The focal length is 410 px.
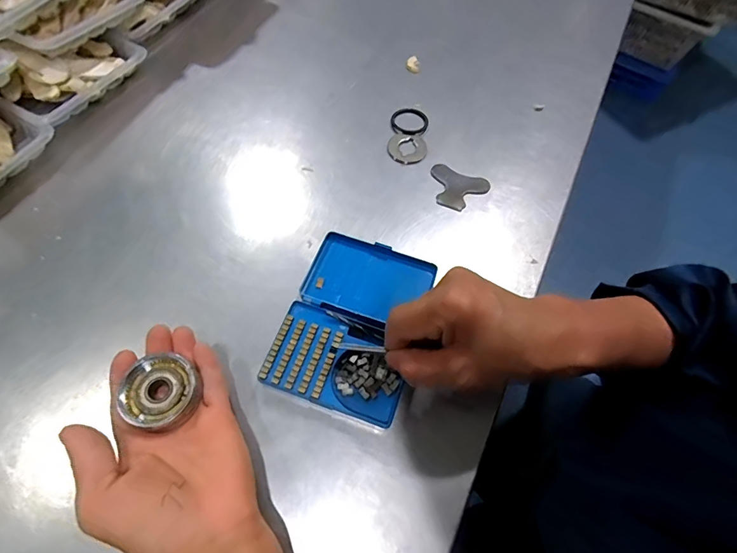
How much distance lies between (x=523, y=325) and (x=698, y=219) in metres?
1.951

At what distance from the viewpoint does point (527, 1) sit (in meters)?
0.514

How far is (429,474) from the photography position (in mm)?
297

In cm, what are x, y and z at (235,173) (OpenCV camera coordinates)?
(-17.1, -13.2, 52.2)

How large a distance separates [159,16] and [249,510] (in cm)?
55.9

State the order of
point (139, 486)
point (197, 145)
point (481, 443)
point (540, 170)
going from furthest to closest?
point (197, 145) > point (540, 170) > point (481, 443) > point (139, 486)

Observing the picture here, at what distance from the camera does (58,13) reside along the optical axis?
40.9 centimetres

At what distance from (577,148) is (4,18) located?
22.84 inches

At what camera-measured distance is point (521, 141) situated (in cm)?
46.4

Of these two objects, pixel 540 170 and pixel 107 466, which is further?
pixel 540 170

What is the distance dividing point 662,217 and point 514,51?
168.9 cm

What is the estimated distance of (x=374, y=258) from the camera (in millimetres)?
368

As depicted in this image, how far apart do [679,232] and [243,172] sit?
195.1cm

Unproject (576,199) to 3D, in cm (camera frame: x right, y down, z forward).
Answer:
(97.6, -36.2, 190.8)

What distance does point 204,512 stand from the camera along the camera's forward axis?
8.90 inches

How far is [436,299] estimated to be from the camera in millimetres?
232

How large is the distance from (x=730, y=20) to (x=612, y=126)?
1.438ft

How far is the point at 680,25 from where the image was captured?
1.384m

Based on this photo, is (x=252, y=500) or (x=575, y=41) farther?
(x=575, y=41)

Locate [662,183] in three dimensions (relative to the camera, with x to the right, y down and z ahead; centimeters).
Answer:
(120.1, -38.0, 166.3)

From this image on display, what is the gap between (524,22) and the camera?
1.671 feet

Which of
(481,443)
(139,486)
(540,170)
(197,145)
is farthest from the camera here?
(197,145)

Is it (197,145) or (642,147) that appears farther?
(642,147)
